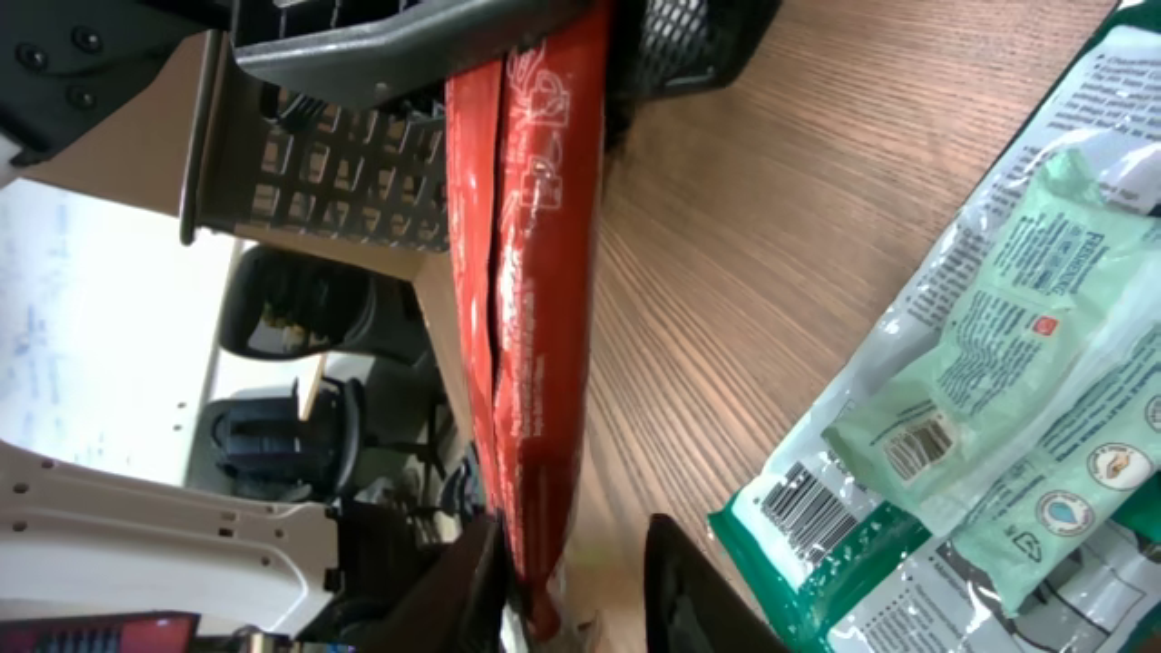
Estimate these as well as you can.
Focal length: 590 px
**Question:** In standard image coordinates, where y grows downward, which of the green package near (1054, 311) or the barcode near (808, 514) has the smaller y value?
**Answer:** the green package

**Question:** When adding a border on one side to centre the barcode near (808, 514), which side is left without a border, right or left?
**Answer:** left

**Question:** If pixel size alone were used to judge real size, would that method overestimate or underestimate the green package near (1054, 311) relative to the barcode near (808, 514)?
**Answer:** overestimate

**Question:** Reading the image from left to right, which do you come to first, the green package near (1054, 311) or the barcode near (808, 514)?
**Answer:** the barcode

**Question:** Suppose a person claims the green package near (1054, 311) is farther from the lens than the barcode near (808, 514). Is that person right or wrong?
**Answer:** wrong

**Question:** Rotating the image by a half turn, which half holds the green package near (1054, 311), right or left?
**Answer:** left

